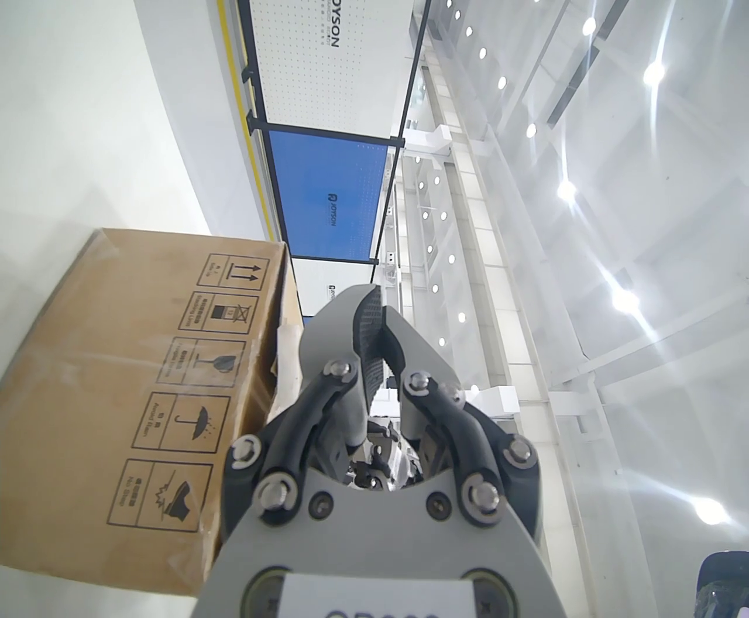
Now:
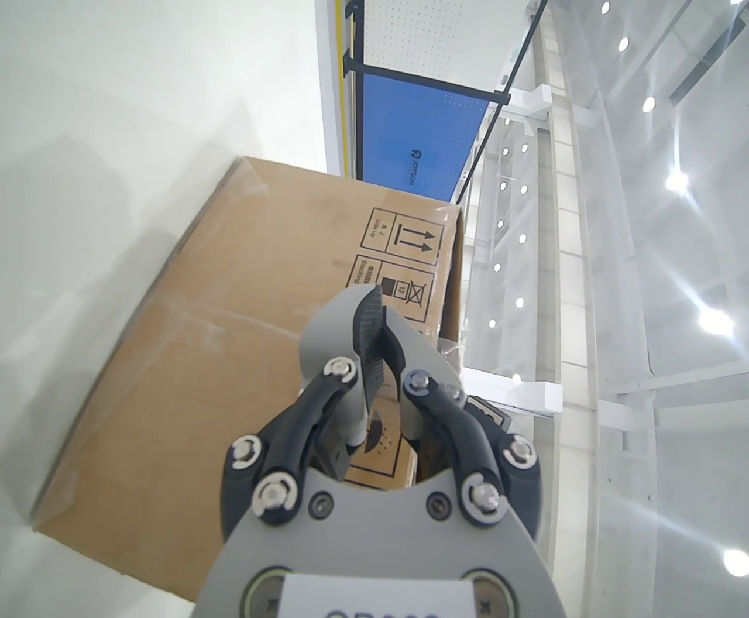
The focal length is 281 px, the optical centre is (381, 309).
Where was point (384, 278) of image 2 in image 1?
[215, 306]
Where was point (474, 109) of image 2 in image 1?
[377, 153]
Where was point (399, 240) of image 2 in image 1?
[230, 275]
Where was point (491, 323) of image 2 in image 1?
[441, 341]
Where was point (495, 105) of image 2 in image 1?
[393, 148]
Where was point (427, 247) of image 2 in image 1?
[254, 277]
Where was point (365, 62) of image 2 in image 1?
[268, 120]
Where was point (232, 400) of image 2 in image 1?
[85, 419]
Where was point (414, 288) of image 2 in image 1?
[241, 309]
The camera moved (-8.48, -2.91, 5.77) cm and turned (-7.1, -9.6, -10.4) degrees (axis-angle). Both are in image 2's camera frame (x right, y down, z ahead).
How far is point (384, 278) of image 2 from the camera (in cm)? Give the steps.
Match in image 1: (215, 306)
Lens distortion: small
Corrected for the turn = (215, 306) rotated by (7.1, 9.6, 10.4) degrees = (277, 249)
Shift in x = 277 − 384 = -107 px
Pixels from centre = 277 − 381 = -104 px
Depth = (focal length × move right − pixels from centre × move ahead) ÷ shift = (281 × (-8.48) − (-104) × 5.77) ÷ (-107) = (-2382.88 − (-600.08)) ÷ (-107) = -1782.8 ÷ (-107) = 16.7 cm
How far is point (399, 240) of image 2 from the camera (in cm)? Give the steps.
Match in image 1: (230, 275)
Lens distortion: small
Corrected for the turn = (230, 275) rotated by (7.1, 9.6, 10.4) degrees = (294, 221)
Shift in x = 294 − 399 = -105 px
Pixels from centre = 294 − 381 = -87 px
Depth = (focal length × move right − pixels from centre × move ahead) ÷ shift = (281 × (-8.48) − (-87) × 5.77) ÷ (-105) = (-2382.88 − (-501.99)) ÷ (-105) = -1880.89 ÷ (-105) = 17.9 cm
